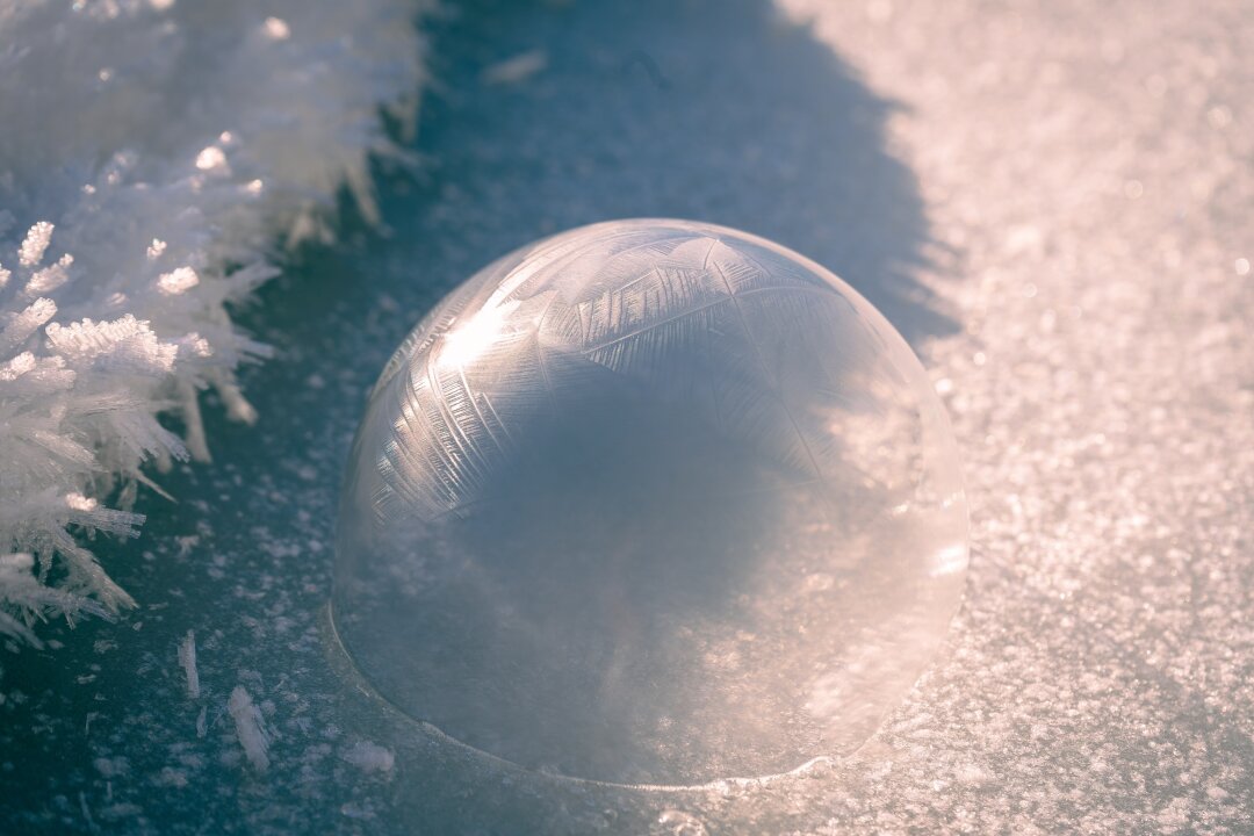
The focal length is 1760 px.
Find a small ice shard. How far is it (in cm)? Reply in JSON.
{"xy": [250, 728], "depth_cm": 16.7}
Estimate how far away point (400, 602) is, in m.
0.17
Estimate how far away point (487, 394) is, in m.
0.17
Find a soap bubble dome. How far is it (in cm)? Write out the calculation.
Pixel: (648, 510)
Edges: (338, 535), (959, 490)
Apparent size = √((959 − 338)² + (535 − 490)²) = 623 px
True size ≈ 5.9 cm
Depth = focal length × true size ÷ apparent size = 1760 × 5.9 ÷ 623 = 16.7 cm
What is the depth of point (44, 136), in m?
0.20
